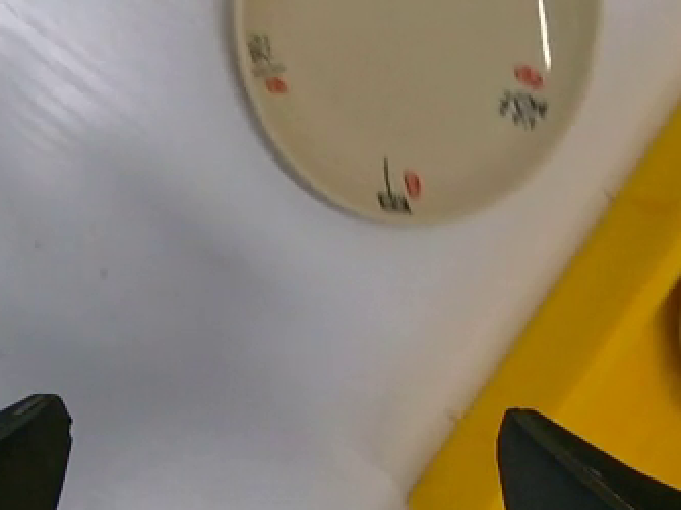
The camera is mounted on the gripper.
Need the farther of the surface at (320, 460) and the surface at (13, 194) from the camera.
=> surface at (320, 460)
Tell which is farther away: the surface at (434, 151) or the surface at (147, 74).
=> surface at (434, 151)
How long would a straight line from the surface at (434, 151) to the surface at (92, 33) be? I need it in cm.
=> 14
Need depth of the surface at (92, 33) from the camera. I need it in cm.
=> 27
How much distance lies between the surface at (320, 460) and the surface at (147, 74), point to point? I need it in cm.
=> 17
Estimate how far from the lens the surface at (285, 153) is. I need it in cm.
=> 29
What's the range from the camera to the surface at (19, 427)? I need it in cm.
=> 12
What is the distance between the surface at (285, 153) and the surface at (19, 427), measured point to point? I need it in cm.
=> 18
